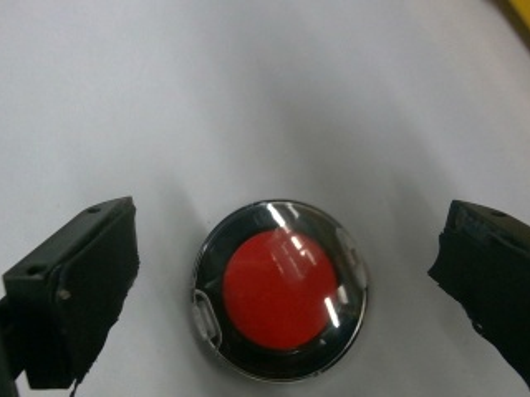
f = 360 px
The red button is approximately 37 mm in width.
The red button lies at roughly 126 mm from the camera.
